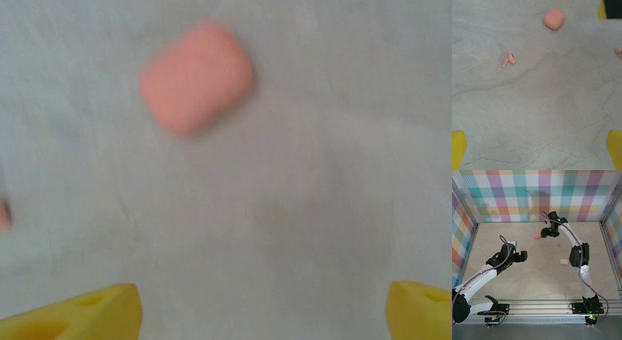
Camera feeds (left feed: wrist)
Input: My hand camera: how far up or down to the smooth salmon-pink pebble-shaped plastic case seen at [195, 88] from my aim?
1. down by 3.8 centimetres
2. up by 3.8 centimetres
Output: 2
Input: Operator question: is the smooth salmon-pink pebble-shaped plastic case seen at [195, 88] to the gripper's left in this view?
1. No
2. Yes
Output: 2
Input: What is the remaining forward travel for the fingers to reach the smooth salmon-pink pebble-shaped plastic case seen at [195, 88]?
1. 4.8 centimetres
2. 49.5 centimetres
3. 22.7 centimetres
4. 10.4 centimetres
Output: 4
